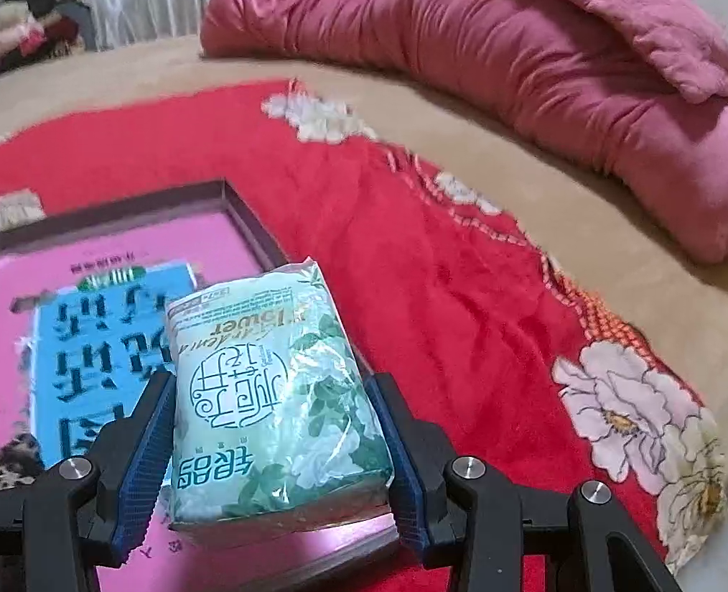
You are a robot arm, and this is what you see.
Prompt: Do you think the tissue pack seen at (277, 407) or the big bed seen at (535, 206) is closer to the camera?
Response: The tissue pack

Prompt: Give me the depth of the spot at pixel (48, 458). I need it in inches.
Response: Approximately 6.5 in

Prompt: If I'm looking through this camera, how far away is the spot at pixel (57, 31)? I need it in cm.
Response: Approximately 143.7 cm

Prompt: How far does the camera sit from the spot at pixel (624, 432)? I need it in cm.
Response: Approximately 21.4 cm

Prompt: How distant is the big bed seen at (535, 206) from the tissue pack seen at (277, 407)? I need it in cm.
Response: Approximately 37.6 cm

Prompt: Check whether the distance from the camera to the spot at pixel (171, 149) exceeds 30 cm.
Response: Yes

